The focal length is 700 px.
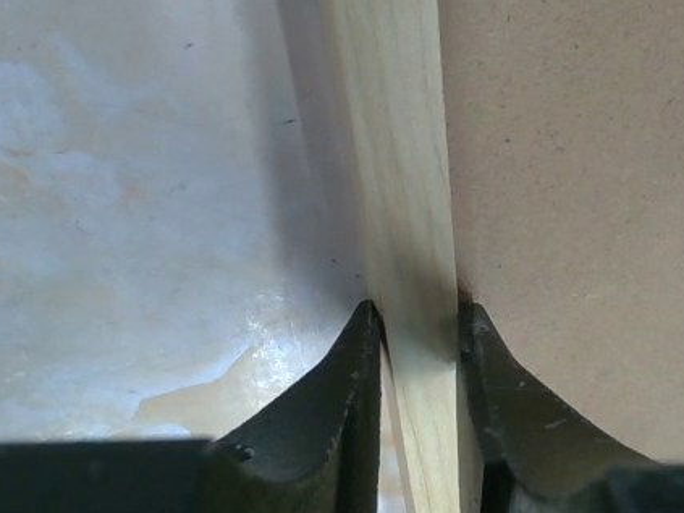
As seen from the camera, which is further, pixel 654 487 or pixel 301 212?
pixel 301 212

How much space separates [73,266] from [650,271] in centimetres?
12.1

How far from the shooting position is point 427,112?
0.392 ft

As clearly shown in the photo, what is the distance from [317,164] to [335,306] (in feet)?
0.114

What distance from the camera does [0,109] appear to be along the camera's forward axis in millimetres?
111

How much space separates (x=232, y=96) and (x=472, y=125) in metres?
0.042

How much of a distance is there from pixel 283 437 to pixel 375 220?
5.8cm

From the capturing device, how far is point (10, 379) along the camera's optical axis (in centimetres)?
14.2

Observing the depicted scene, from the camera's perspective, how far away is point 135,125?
116 mm

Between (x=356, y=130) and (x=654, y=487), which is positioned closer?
(x=654, y=487)

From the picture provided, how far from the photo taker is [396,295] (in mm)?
141

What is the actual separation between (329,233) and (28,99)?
0.181ft

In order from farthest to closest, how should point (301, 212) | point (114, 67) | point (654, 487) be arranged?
point (301, 212) > point (114, 67) > point (654, 487)

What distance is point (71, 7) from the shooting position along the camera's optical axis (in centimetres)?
10.4

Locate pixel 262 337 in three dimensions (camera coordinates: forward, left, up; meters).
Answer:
(0.150, 0.016, -0.017)

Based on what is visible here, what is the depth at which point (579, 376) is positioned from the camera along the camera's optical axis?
17.3cm

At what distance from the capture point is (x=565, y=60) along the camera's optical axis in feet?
0.388

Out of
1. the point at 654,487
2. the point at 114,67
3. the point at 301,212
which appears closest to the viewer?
the point at 654,487

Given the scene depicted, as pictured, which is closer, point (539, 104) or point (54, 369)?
point (539, 104)

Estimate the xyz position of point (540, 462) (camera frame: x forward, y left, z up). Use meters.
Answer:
(0.070, -0.020, -0.021)

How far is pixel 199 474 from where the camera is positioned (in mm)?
34

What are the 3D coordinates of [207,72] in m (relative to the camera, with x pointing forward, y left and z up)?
(0.113, 0.021, 0.029)

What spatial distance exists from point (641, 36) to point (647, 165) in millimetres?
29
